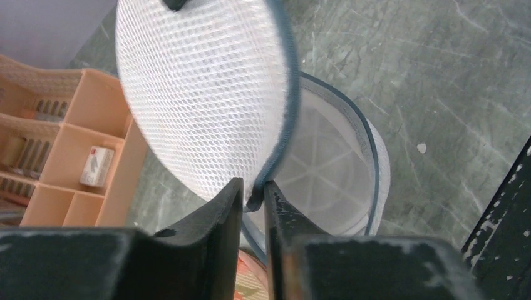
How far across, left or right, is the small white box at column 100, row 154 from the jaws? For the small white box at column 100, row 154: 22.4 cm to the left.
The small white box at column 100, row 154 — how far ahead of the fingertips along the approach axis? That'd be 15.0 cm.
